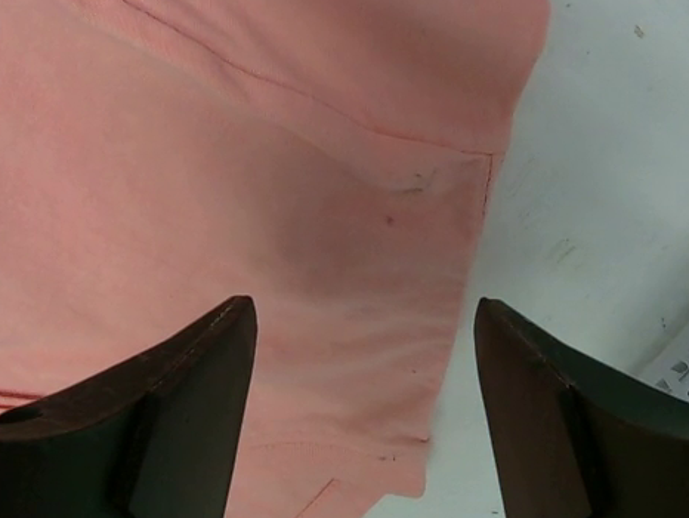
Input: How far apart are the spot at (185, 422) and the spot at (9, 391) in real space, point to point?
Output: 13.4cm.
Input: How far from the camera would you say the spot at (9, 391) is?
Output: 19.7cm.
Input: Based on this photo, what's the distance between the spot at (465, 125) and the spot at (18, 138)?
Output: 12.5cm.
Input: Depth reading at the spot at (225, 31)?
Output: 14.9cm.
Input: quick q: the spot at (119, 190) under 11cm from the cam? Answer yes or no.
Output: No.
